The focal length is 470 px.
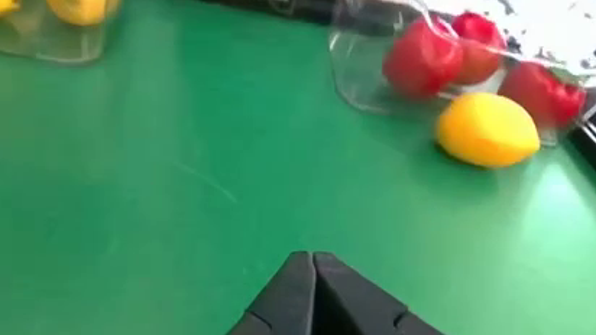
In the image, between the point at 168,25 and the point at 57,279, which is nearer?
the point at 57,279

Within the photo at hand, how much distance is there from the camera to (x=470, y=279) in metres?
0.297

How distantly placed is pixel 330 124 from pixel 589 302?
22.1 cm

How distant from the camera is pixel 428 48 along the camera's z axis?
394mm

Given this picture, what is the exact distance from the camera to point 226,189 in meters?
0.296

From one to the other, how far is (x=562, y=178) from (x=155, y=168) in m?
0.349

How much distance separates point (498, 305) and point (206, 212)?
0.187 metres

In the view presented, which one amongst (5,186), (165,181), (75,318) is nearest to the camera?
(75,318)

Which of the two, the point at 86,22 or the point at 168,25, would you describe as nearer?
the point at 86,22

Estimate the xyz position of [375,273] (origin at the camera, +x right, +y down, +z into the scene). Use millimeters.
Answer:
(46, 64, 279)

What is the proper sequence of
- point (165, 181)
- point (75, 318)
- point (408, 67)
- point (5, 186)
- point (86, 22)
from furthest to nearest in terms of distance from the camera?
point (408, 67), point (86, 22), point (165, 181), point (5, 186), point (75, 318)

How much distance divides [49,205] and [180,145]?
9.4 centimetres

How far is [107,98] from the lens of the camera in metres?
0.332

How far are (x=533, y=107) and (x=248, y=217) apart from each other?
0.960 feet

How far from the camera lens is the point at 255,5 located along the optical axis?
51.0 centimetres

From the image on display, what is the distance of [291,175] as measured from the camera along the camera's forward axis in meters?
0.324

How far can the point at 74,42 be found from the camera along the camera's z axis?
369mm

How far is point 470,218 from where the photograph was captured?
34.3cm

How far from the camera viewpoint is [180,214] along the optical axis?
271mm

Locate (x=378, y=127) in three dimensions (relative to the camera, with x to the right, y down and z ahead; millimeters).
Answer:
(68, -34, 403)

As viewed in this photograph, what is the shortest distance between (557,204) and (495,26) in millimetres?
186

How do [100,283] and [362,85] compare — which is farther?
[362,85]

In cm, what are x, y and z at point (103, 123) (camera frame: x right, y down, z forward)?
(-13.2, -3.0, 31.1)
